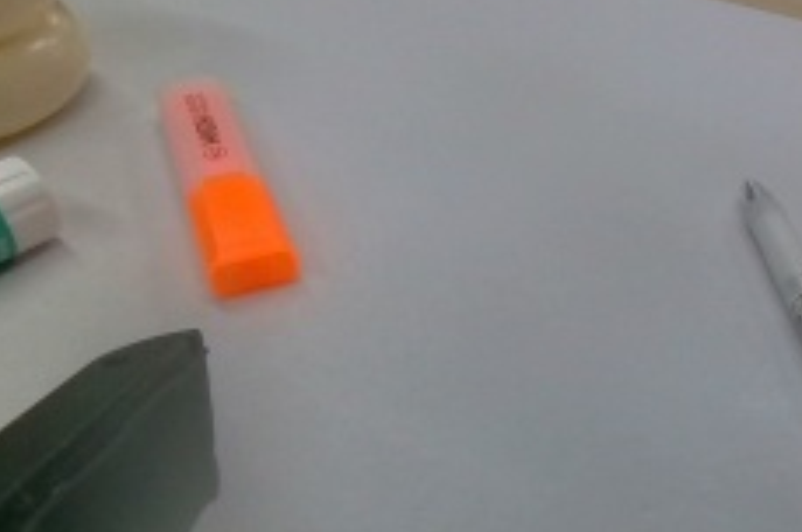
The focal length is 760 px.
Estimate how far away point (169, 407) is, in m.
0.080
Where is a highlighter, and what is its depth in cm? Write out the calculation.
Position in the image: (246, 250)
Edge pixels: (187, 196), (261, 175)
Size in the image = √((261 − 187)² + (196 − 175)²) = 77 px
True size ≈ 2.2 cm
Distance = focal length × true size / size in the image = 760 × 2.2 / 77 = 21.7 cm
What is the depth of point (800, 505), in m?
0.162
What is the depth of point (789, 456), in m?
0.172
